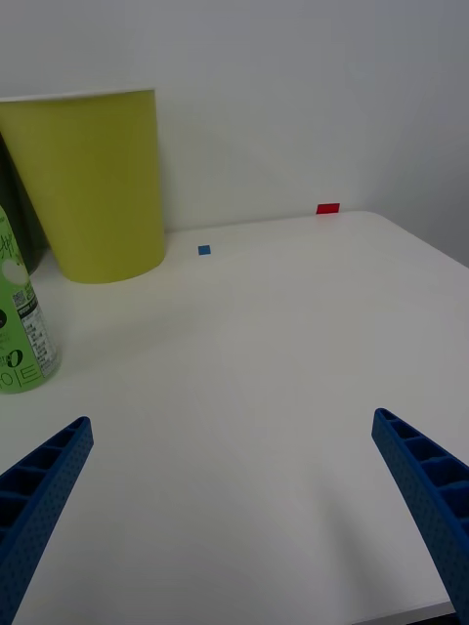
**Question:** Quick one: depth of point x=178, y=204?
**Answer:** 67.3cm

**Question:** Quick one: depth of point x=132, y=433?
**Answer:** 29.9cm

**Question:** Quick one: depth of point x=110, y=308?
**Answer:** 46.9cm

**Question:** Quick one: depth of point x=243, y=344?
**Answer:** 39.0cm

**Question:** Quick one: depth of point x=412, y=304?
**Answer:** 43.8cm

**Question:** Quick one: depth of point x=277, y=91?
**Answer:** 60.3cm

